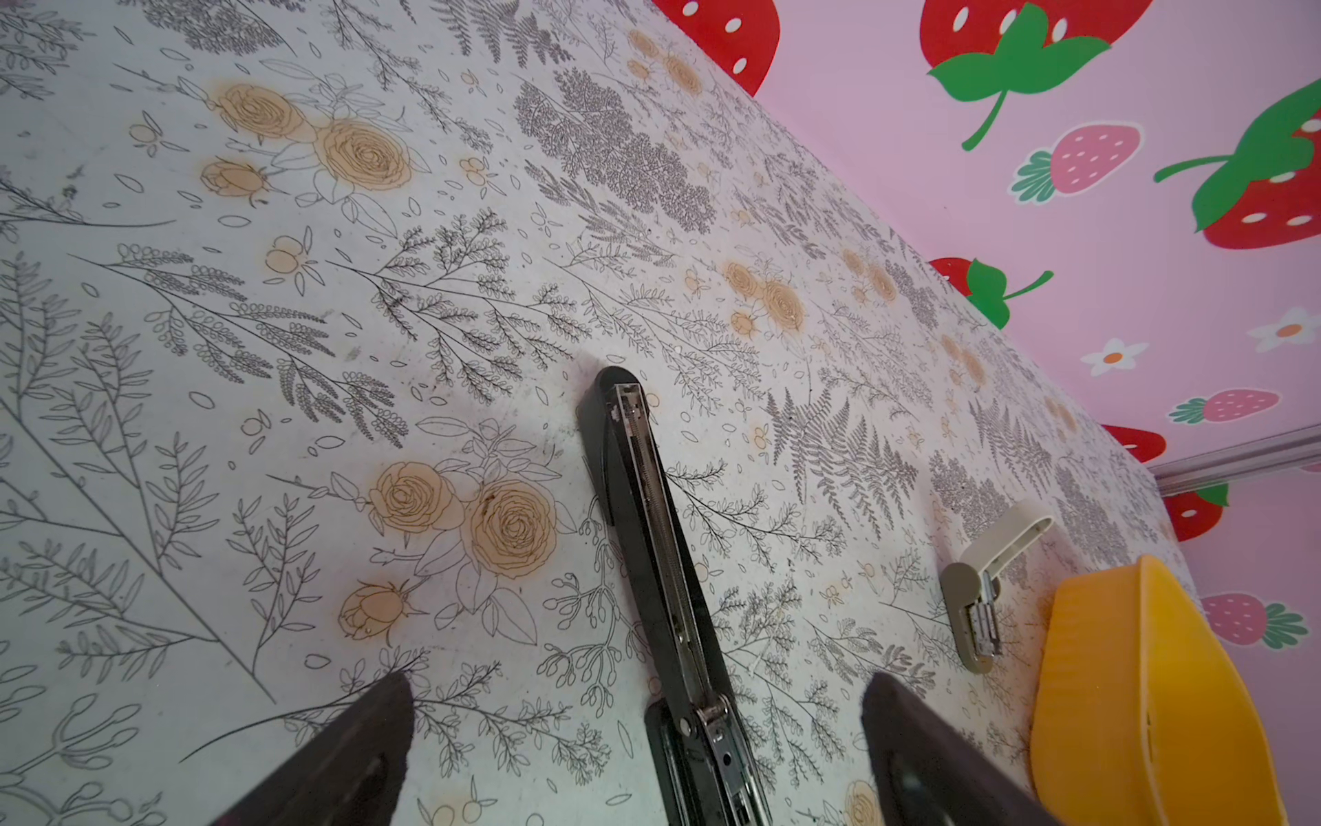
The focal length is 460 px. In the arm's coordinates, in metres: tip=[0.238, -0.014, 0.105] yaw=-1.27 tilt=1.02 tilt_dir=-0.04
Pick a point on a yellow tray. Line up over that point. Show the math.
Yellow tray: pixel (1130, 727)
Where the gripper would land: (507, 694)
Gap right in the picture ≈ 0.352 m
Gap up in the picture ≈ -0.022 m
Picture right, in the arm's axes = (cos(yaw), sin(yaw)) = (cos(-1.27), sin(-1.27)) = (0.296, -0.955)
Picture up, in the arm's axes = (-sin(yaw), cos(yaw)) = (0.955, 0.296)
Move = gap right × picture right + gap up × picture up = 0.352 × (0.296, -0.955) + (-0.022) × (0.955, 0.296) = (0.083, -0.343) m
New position = tip + move = (0.238, -0.014) + (0.083, -0.343) = (0.321, -0.357) m
Distance to move = √(0.083² + (-0.343)²) = 0.353 m
Lined up to begin with (within 0.02 m)? 0.353 ≥ 0.02, so no
